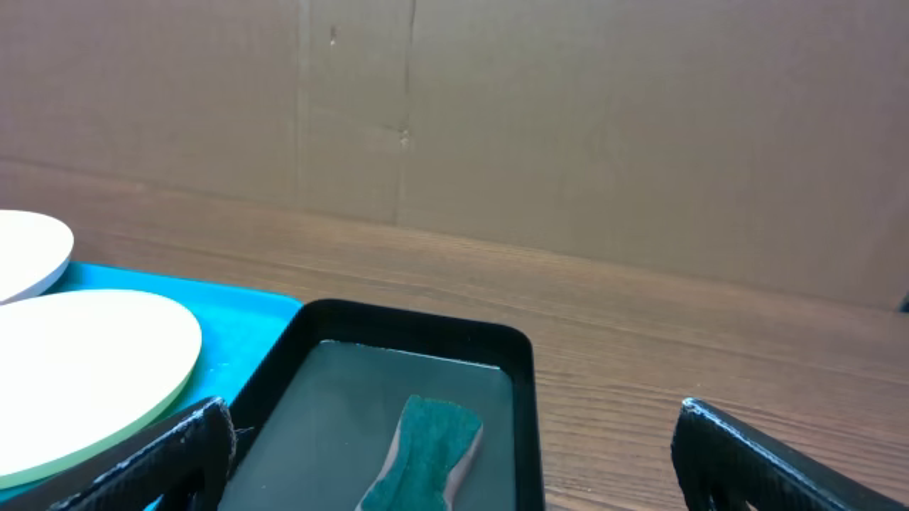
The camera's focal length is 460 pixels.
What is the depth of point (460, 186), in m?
0.617
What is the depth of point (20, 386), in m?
0.311
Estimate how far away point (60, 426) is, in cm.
28.5
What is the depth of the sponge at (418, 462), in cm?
27.1
